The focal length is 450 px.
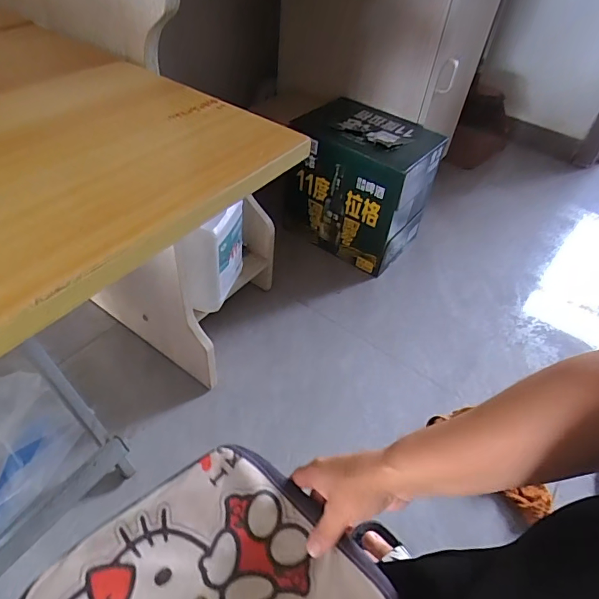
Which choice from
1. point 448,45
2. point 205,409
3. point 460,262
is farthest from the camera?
point 460,262

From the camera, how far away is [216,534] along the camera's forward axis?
416 millimetres

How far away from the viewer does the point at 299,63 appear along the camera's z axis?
0.823m

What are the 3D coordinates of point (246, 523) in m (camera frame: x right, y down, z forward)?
(-0.051, 0.213, 0.423)

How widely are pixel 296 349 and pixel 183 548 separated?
1.648ft

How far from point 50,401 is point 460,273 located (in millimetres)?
886

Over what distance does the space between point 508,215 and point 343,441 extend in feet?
3.270

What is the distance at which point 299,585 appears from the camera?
39.4cm

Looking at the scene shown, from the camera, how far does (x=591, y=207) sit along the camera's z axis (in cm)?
143.5

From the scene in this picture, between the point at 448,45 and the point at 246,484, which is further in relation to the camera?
the point at 448,45

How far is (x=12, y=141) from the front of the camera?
0.990ft

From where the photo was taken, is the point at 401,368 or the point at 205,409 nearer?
the point at 205,409

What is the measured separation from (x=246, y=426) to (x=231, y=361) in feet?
0.405

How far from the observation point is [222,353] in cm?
82.4

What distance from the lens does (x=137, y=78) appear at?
385 mm

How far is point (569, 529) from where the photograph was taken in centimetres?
27.1

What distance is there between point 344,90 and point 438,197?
20.60 inches

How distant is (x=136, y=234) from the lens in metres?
0.248

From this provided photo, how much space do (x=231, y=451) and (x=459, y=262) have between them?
2.709 feet

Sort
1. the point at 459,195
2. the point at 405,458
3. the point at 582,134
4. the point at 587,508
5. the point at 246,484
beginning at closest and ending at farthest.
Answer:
the point at 587,508 < the point at 405,458 < the point at 246,484 < the point at 459,195 < the point at 582,134

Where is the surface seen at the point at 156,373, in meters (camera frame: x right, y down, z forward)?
(-0.278, 0.145, 0.866)

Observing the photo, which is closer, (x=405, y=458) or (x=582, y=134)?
(x=405, y=458)

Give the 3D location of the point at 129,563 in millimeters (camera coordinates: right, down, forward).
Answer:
(-149, 231, 389)
